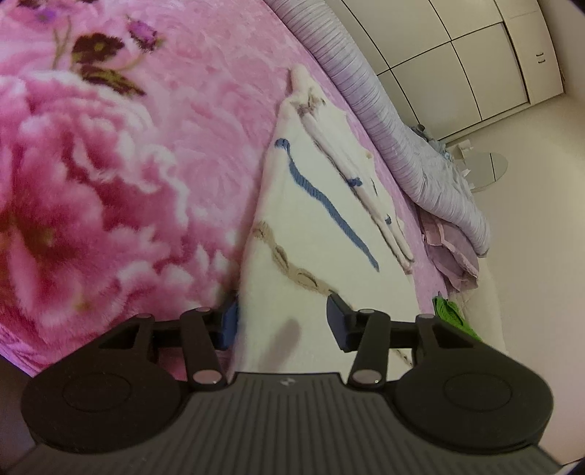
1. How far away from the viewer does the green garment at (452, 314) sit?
About 902 millimetres from the camera.
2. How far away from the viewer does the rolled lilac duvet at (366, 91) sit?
About 708 millimetres from the camera.
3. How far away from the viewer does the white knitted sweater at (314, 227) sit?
About 255 millimetres from the camera.
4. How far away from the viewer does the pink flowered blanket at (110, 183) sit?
About 110 millimetres from the camera.
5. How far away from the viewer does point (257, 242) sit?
About 172 millimetres from the camera.
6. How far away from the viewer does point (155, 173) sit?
About 137 millimetres from the camera.
